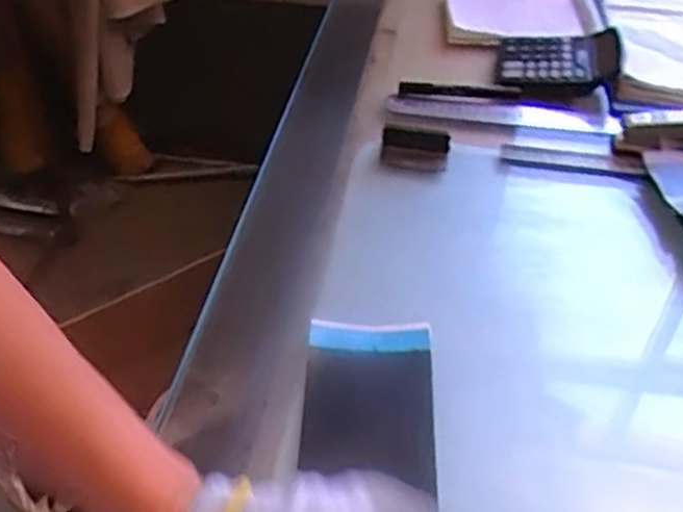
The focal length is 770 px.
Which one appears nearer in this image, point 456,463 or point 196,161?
point 456,463

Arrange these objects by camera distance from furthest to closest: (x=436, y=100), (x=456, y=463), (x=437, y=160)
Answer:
(x=436, y=100)
(x=437, y=160)
(x=456, y=463)

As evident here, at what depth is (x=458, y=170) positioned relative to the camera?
812 millimetres

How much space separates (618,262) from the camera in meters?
0.72

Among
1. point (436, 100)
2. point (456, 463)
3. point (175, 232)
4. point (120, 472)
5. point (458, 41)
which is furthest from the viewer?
point (175, 232)

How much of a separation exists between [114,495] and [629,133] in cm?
69.2

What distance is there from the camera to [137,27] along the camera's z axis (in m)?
1.84

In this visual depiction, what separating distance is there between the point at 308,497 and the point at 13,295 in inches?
7.40

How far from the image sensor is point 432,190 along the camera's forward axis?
793 mm

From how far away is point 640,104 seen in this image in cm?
93.6

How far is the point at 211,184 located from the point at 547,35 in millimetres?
1019

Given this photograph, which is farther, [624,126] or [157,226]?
[157,226]

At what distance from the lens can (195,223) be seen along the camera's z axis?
183.5 centimetres

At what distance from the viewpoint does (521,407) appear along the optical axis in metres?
0.60

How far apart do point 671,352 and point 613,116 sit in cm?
34.5

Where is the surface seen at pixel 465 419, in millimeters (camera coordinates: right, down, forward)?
(95, 125, 585)

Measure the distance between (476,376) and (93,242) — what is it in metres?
1.53

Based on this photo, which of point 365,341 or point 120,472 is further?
point 365,341

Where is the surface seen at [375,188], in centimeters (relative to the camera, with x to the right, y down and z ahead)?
(3.6, -7.0, 80.7)

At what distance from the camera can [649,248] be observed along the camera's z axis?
28.77 inches

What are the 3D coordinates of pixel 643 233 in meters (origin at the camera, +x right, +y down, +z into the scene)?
(0.295, -0.022, 0.740)

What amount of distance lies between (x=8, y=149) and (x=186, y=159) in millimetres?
452

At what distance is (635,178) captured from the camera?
825 mm
